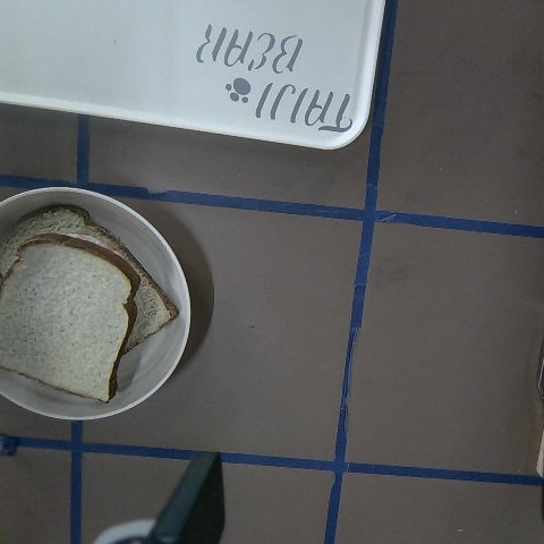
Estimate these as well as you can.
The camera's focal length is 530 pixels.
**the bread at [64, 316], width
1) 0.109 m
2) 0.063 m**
1

